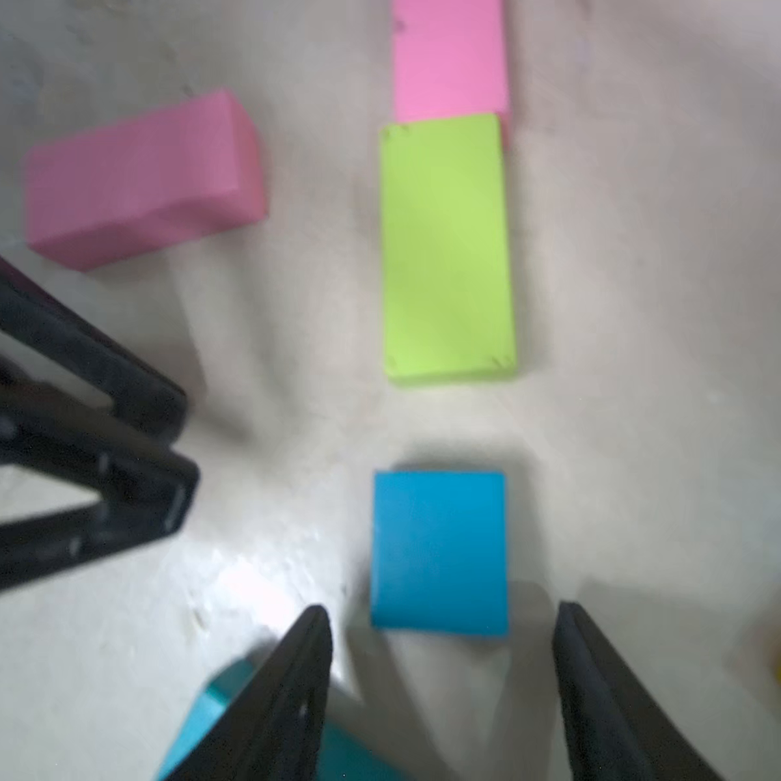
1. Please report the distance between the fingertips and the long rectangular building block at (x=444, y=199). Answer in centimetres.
9.4
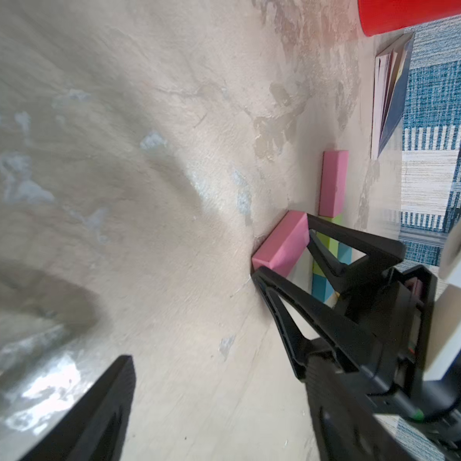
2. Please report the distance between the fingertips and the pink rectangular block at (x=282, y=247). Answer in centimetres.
9.9
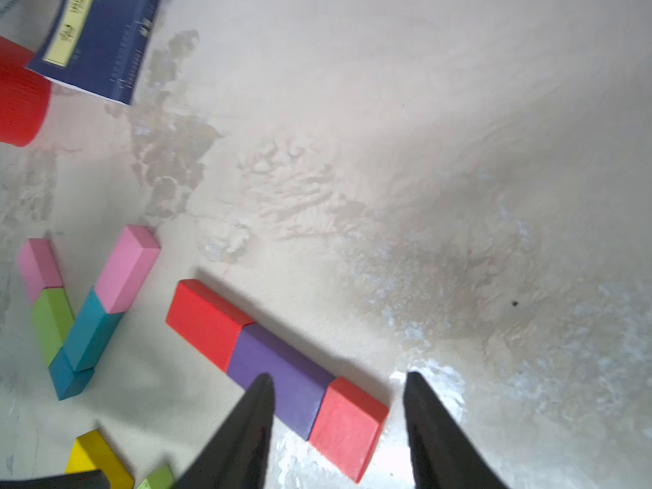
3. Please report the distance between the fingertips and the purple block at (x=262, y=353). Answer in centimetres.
8.4
